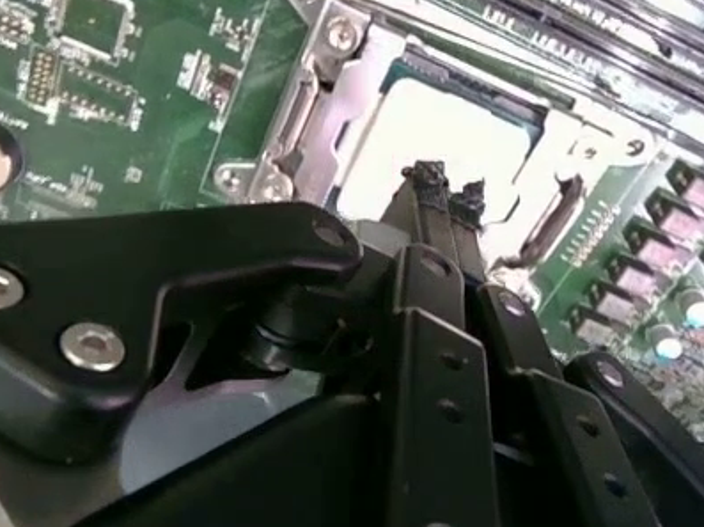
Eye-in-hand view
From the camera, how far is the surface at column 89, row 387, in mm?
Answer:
Looking through the camera, the surface at column 89, row 387 is about 68 millimetres away.
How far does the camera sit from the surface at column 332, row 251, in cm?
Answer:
The distance between the lens and the surface at column 332, row 251 is 11.2 centimetres.
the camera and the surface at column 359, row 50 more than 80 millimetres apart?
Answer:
Yes.
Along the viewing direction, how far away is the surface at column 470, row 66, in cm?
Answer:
Looking through the camera, the surface at column 470, row 66 is about 17.2 centimetres away.
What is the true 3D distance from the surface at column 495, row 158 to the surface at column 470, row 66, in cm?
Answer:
Taking depth into account, the surface at column 495, row 158 and the surface at column 470, row 66 are 2.4 centimetres apart.
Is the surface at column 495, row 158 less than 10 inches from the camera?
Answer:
Yes.
